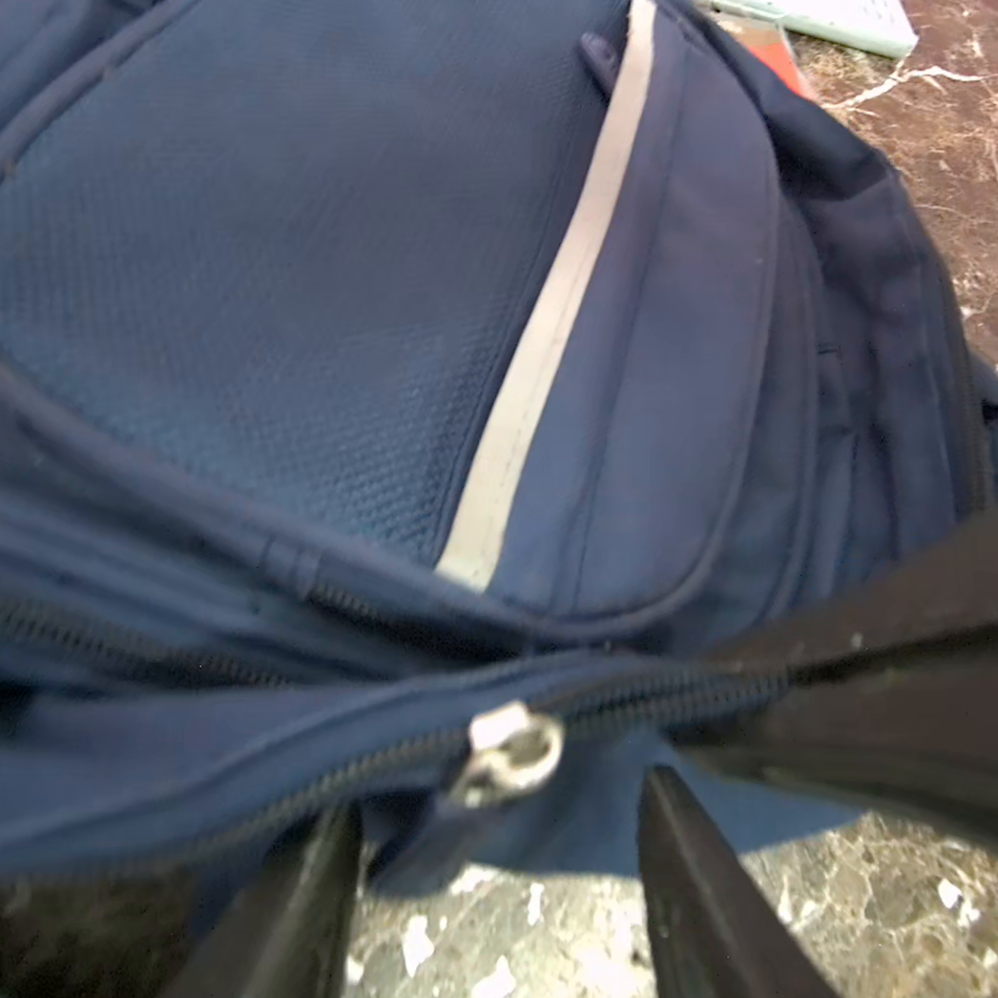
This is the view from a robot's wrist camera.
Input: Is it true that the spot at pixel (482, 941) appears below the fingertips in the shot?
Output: Yes.
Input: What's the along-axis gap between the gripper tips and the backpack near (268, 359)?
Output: Roughly 0.042 m ahead of the tips.
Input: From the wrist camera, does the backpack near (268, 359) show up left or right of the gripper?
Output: It's left for the backpack near (268, 359).
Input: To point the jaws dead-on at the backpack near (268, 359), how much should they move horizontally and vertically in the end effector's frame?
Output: It's 0.040 m left and 0.049 m up in the gripper's frame.
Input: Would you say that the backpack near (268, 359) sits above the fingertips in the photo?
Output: Yes.
